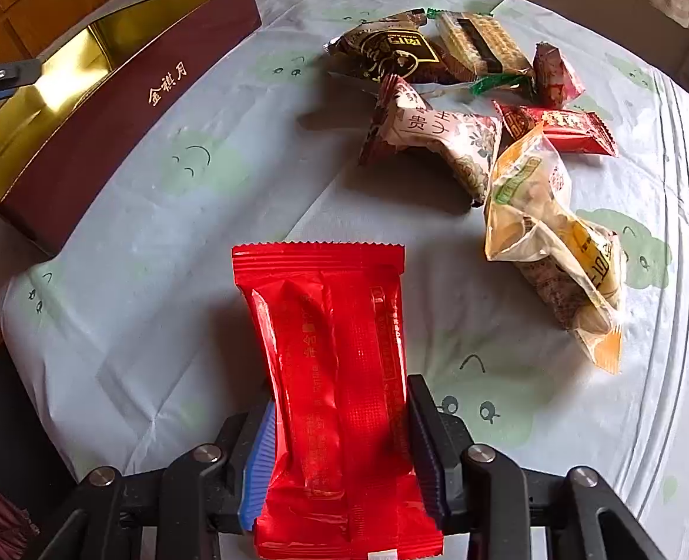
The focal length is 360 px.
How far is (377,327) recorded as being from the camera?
0.359ft

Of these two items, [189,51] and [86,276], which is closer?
[86,276]

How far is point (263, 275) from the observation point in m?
0.112

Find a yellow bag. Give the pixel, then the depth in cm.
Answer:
(551, 230), 10.1 cm

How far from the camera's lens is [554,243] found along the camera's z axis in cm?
10.0

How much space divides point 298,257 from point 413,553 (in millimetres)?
102

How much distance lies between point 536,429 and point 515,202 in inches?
3.22

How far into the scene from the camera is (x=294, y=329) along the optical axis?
109 mm

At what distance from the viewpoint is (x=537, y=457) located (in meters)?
0.107

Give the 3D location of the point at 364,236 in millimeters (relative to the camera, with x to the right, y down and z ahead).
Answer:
(9, -18, 152)

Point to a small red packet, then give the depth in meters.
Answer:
[562,127], 0.157 meters

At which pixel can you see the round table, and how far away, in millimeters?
[174,289], 150 millimeters

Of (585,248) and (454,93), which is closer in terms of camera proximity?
(585,248)

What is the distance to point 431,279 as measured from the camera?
0.461 feet

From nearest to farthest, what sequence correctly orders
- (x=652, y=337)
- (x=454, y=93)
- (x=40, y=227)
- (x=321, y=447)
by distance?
1. (x=321, y=447)
2. (x=652, y=337)
3. (x=40, y=227)
4. (x=454, y=93)

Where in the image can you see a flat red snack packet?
(333, 348)

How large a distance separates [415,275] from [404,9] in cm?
26.4

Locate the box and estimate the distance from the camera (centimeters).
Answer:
(116,113), 17.1 centimeters

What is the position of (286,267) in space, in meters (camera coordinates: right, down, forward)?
(-0.018, -0.004, 0.113)

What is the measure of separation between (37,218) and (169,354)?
0.118m

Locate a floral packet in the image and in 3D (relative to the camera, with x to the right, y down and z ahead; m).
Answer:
(439, 136), at (0.039, -0.059, 0.138)

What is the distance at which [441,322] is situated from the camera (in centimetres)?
13.3

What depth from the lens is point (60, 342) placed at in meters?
0.143
